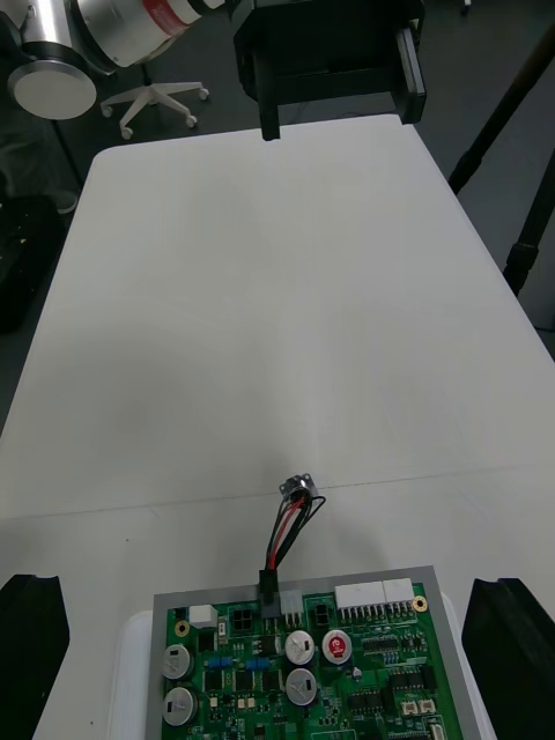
Could you work out the distance between the surface at (456, 661) and the surface at (152, 448)?
39.4 centimetres
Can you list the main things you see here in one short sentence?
I see a green circuit board, a small cable bundle, a pale table, a robot arm with a gripper, and the base of a wheeled chair.
Is the surface at (140, 310) nearer the camera than the surface at (456, 661), or is it the reverse?
The surface at (456, 661)
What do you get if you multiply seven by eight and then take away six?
You get 50, since seven times eight is 56 and 56 minus six is 50.
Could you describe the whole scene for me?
A pale tabletop stretches away from the camera, mostly empty, with a green circuit board at the near end and a short bundle of black and red wires attached to it. Dark gripper fingers frame the board on both sides. At the far end there is another robot arm with a black gripper, and a wheeled base stands on the dark floor beyond.
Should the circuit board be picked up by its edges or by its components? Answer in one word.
Edges
